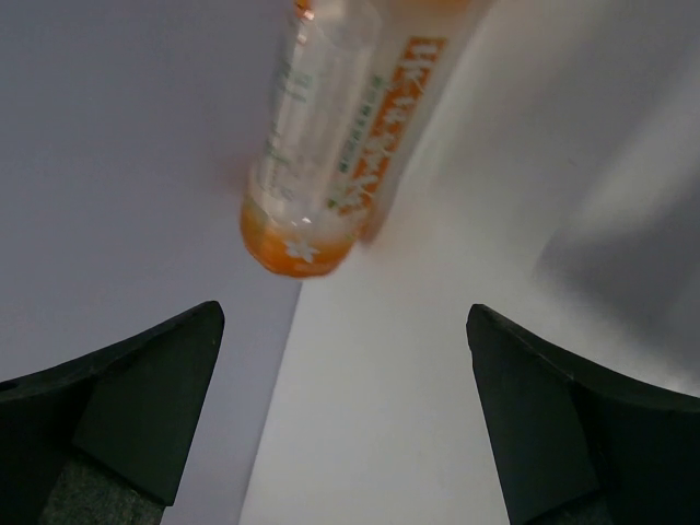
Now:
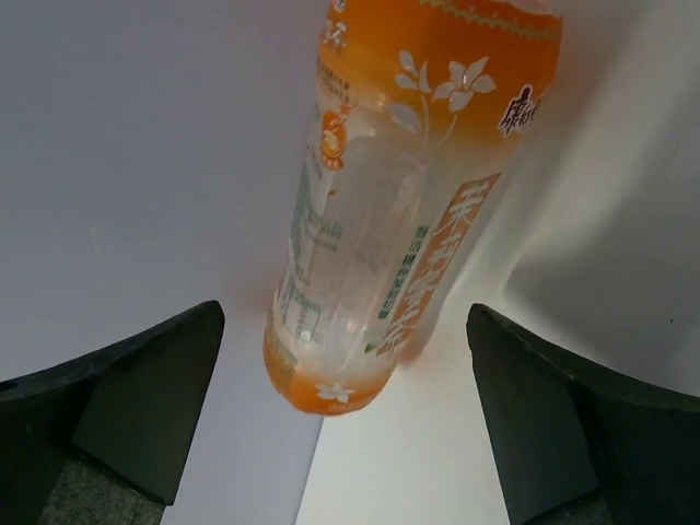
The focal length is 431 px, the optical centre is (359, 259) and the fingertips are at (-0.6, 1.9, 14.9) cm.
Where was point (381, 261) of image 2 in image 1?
[342, 111]
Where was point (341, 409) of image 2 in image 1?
[307, 270]
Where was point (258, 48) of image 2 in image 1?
out of view
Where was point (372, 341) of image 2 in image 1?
[333, 197]
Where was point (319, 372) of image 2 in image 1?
[288, 228]
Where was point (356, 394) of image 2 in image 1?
[319, 255]
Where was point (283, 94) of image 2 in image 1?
out of view
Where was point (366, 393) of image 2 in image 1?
[330, 256]
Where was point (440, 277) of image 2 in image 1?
[396, 144]
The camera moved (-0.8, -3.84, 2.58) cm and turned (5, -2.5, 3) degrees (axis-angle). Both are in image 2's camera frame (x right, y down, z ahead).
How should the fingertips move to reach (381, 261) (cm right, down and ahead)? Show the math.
In image 1: (342, 111)
Lens distortion: small
Without the rotation = (342, 111) rotated by (-5, 2.5, -3) degrees = (354, 153)
Parallax in y = 153 − 261 = -108 px
Pixels from centre = 153 − 259 = -106 px
Depth = (focal length × move down − pixels from centre × move ahead) / parallax = (431 × (-3.84) − (-106) × 2.58) / (-108) = (-1655.04 − (-273.48)) / (-108) = -1381.56 / (-108) = 12.8 cm
Right of the camera = (x − centre x) × depth / focal length = (381 − 359) × 12.8 / 431 = 0.7 cm
Down from the camera = (y − centre y) × depth / focal length = (261 − 259) × 12.8 / 431 = 0.1 cm
From the fingertips = (right, down, depth) − fingertips = (0.7, 0.1, 12.8) − (-0.6, 1.9, 14.9) = (1.3, -1.8, -2.1) cm
Between the fingers? no
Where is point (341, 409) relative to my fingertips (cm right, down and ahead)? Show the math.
In image 1: (307, 270)
Lens distortion: small
Without the rotation = (307, 270) rotated by (-5, 2.5, -3) degrees = (327, 310)
Parallax in y = 310 − 409 = -99 px
Pixels from centre = 310 − 259 = 51 px
Depth = (focal length × move down − pixels from centre × move ahead) / parallax = (431 × (-3.84) − 51 × 2.58) / (-99) = (-1655.04 − 131.58) / (-99) = -1786.62 / (-99) = 18.0 cm
Right of the camera = (x − centre x) × depth / focal length = (341 − 359) × 18.0 / 431 = -0.8 cm
Down from the camera = (y − centre y) × depth / focal length = (409 − 259) × 18.0 / 431 = 6.3 cm
From the fingertips = (right, down, depth) − fingertips = (-0.8, 6.3, 18.0) − (-0.6, 1.9, 14.9) = (-0.2, 4.4, 3.1) cm
Between the fingers? no
